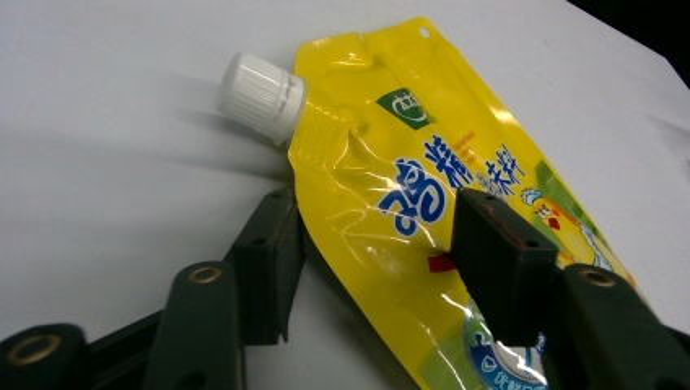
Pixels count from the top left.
I'm about to grab the cap. How wide is it?
about 2.4 centimeters
How far does the camera sit from the cap?
about 10.5 centimeters
